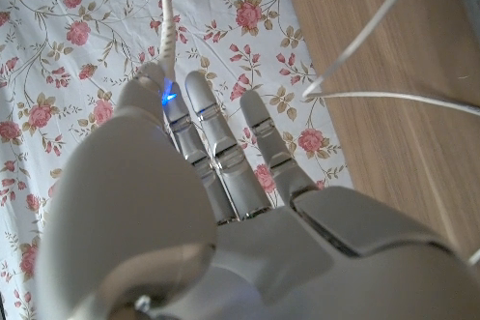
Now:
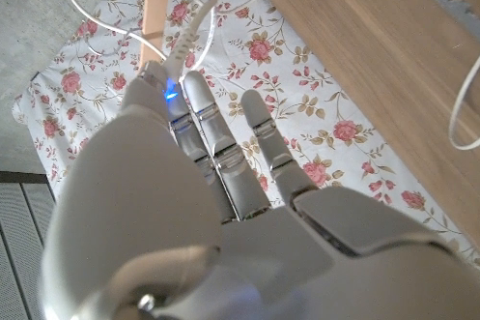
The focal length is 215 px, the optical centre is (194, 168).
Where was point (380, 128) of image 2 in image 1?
[345, 147]
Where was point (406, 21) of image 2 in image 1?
[416, 26]
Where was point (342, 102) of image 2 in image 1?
[317, 108]
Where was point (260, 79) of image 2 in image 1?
[239, 52]
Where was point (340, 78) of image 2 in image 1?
[324, 80]
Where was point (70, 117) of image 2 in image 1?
[0, 23]
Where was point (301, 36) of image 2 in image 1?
[298, 15]
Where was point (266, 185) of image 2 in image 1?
hidden
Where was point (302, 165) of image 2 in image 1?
[257, 165]
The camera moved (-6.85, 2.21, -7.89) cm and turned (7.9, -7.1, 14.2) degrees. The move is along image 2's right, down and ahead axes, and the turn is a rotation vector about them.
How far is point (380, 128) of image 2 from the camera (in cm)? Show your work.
In image 1: (345, 147)
Lens distortion: small
With the camera's turn undone = (345, 147) rotated by (-7.9, 7.1, -14.2) degrees = (378, 133)
Disparity in y = 133 - 128 = 5 px, too small to triangulate
Depth by eye ≈ 47.1 cm
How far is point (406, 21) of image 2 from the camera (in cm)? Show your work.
In image 1: (416, 26)
Lens distortion: small, but non-square pixels can throw off triangulation
Depth by eye ≈ 30.4 cm
